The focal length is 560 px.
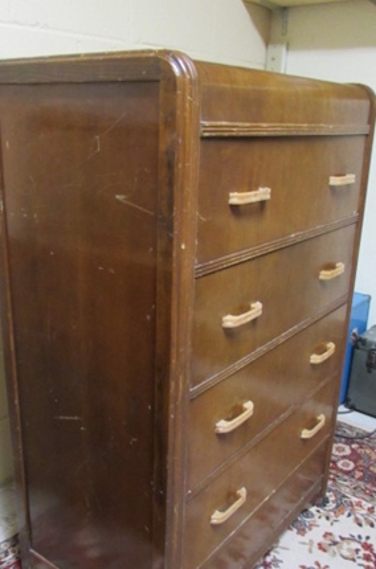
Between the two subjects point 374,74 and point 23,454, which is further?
point 374,74

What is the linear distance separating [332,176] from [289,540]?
3.27ft

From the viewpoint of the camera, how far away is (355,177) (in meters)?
1.40

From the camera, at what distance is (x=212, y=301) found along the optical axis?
962 mm

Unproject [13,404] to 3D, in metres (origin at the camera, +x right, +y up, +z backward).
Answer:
(-0.38, -0.26, -1.21)

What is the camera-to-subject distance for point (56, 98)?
94 cm

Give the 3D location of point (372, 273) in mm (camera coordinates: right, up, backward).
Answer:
(757, 44, -2299)

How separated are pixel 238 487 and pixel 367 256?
4.55 feet

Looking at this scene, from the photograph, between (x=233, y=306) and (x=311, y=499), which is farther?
(x=311, y=499)

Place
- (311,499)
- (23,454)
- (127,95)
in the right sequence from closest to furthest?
1. (127,95)
2. (23,454)
3. (311,499)

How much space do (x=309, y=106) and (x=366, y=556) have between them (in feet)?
3.86

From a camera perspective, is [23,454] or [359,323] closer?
[23,454]

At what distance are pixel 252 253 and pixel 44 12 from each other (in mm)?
930

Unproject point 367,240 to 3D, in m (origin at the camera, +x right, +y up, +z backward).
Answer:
(0.73, 0.18, -2.29)

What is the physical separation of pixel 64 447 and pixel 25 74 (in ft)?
2.35

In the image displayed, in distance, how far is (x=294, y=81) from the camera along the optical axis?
42.4 inches

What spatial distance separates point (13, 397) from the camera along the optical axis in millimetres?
1205

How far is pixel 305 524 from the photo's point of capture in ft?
5.25

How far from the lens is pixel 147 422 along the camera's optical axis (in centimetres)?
97

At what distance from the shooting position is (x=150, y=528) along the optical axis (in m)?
1.02

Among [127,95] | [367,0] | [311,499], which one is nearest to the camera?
[127,95]

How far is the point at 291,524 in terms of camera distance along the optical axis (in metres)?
1.60

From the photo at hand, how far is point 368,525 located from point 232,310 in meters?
0.99
